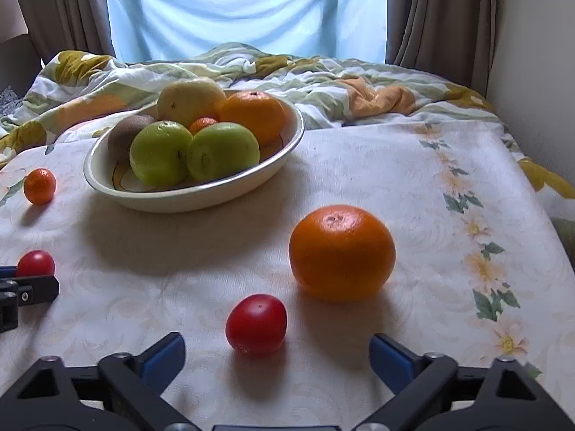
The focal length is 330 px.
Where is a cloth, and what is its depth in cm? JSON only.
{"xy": [473, 289], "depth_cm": 18.2}
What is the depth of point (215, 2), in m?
1.121
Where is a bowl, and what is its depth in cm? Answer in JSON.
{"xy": [113, 179], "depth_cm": 26.5}
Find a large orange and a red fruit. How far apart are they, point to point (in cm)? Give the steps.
Large orange: pixel (342, 250), depth: about 15.8 cm
Red fruit: pixel (257, 325), depth: about 15.3 cm
Gap across the image: about 5.5 cm
Depth gap = 15.8 - 15.3 = 0.5 cm
Distance = sqrt(gap across the image^2 + depth gap^2) = sqrt(5.5^2 + 0.5^2) = 5.5 cm
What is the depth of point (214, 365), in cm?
16.2
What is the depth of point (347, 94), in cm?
71.3
